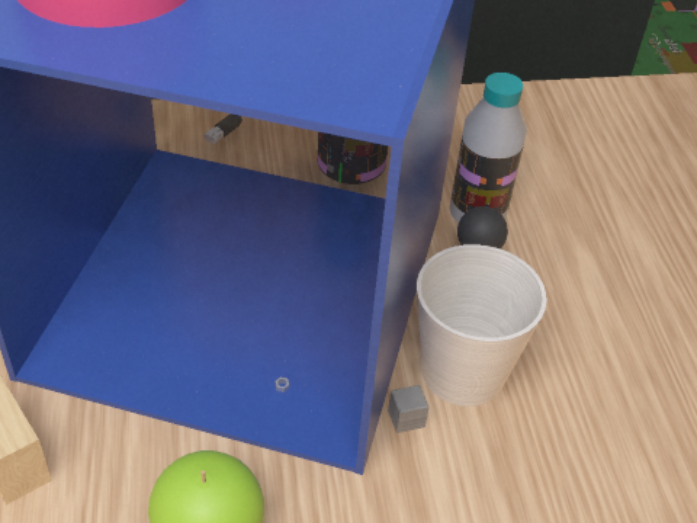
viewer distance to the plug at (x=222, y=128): 94.4cm.
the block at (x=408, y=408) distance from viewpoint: 71.5cm.
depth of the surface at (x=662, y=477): 72.1cm.
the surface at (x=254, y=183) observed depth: 90.3cm.
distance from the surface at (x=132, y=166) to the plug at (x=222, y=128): 10.6cm.
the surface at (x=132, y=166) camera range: 87.8cm.
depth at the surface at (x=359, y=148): 87.9cm.
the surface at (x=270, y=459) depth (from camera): 71.1cm.
